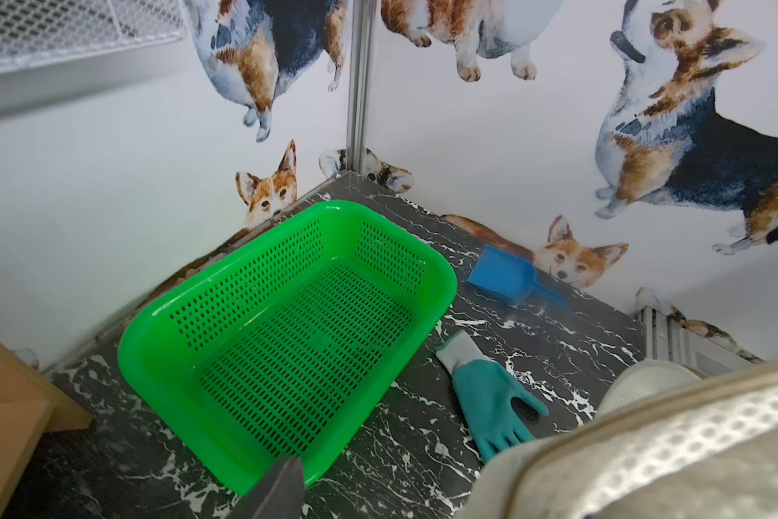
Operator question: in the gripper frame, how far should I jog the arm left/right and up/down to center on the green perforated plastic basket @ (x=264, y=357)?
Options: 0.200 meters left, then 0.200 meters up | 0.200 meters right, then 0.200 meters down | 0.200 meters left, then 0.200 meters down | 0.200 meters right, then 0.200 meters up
0.200 meters left, then 0.200 meters down
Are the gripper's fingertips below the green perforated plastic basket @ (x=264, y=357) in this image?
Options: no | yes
yes
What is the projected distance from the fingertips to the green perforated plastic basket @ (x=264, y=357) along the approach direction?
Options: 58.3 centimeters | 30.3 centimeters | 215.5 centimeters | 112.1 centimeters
30.3 centimeters
